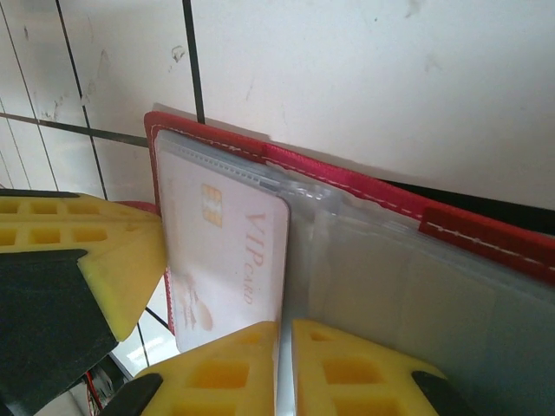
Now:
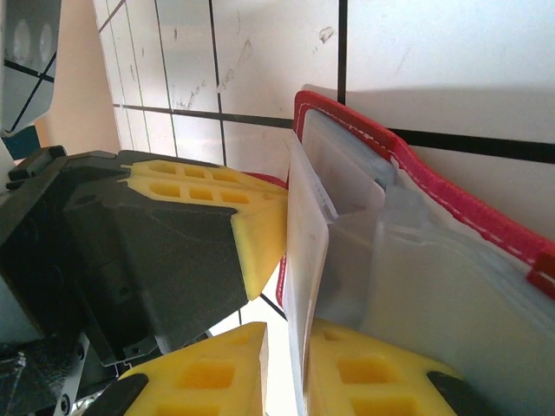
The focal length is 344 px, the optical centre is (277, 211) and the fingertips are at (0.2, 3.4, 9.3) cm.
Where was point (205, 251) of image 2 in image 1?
[52, 302]
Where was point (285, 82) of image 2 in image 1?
[147, 100]
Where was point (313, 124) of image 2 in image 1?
[168, 144]
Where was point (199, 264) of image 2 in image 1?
[47, 316]
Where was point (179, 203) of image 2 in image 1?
[10, 253]
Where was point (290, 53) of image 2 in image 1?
[146, 69]
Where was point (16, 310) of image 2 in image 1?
out of view
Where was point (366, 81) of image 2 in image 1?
[220, 105]
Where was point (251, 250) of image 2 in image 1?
[111, 290]
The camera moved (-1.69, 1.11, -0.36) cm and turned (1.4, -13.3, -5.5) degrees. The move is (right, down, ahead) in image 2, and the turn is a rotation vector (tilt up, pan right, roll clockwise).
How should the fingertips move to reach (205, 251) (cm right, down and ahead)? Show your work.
Same point in image 1: (52, 302)
Lens distortion: small
Corrected for the turn = (52, 302) rotated by (-1.4, 13.3, 5.5) degrees = (145, 284)
Shift in x = 145 − 205 = -60 px
Pixels from centre = 145 − 277 = -132 px
Depth = (focal length × move right − pixels from centre × move ahead) ÷ shift = (344 × (-1.69) − (-132) × (-0.36)) ÷ (-60) = (-581.36 − 47.52) ÷ (-60) = -628.88 ÷ (-60) = 10.5 cm
Right of the camera = (x − centre x) × depth ÷ focal length = (205 − 277) × 10.5 ÷ 344 = -2.2 cm
Down from the camera = (y − centre y) × depth ÷ focal length = (251 − 211) × 10.5 ÷ 344 = 1.2 cm
Offset = (right, down, depth) − fingertips = (-2.2, 1.2, 10.5) − (0.2, 3.4, 9.3) = (-2.4, -2.2, 1.2) cm
Would the fingertips close on that exact spot? no
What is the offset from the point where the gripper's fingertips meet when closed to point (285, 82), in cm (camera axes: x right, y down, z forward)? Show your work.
Same point in image 1: (147, 100)
Lens distortion: small
Corrected for the turn = (147, 100) rotated by (-1.4, 13.3, 5.5) degrees = (243, 107)
Shift in x = 243 − 285 = -42 px
Pixels from centre = 243 − 277 = -34 px
Depth = (focal length × move right − pixels from centre × move ahead) ÷ shift = (344 × (-1.69) − (-34) × (-0.36)) ÷ (-42) = (-581.36 − 12.24) ÷ (-42) = -593.6 ÷ (-42) = 14.1 cm
Right of the camera = (x − centre x) × depth ÷ focal length = (285 − 277) × 14.1 ÷ 344 = 0.3 cm
Down from the camera = (y − centre y) × depth ÷ focal length = (82 − 211) × 14.1 ÷ 344 = -5.3 cm
Offset = (right, down, depth) − fingertips = (0.3, -5.3, 14.1) − (0.2, 3.4, 9.3) = (0.1, -8.7, 4.8) cm
Would the fingertips close on that exact spot? no
